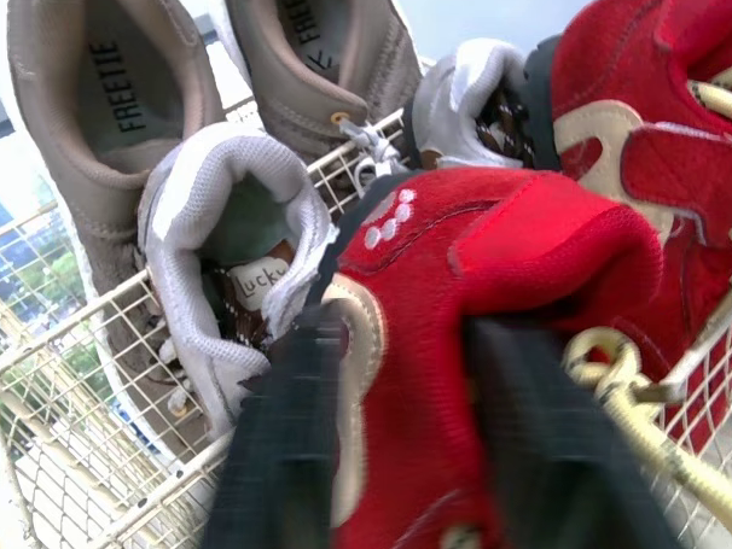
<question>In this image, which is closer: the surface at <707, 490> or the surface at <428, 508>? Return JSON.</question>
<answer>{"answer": "surface at <707, 490>"}</answer>
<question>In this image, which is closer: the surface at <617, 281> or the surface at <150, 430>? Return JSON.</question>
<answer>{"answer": "surface at <617, 281>"}</answer>
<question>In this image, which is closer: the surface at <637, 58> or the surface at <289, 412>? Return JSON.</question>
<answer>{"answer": "surface at <289, 412>"}</answer>
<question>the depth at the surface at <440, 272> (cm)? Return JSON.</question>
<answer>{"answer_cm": 9}</answer>
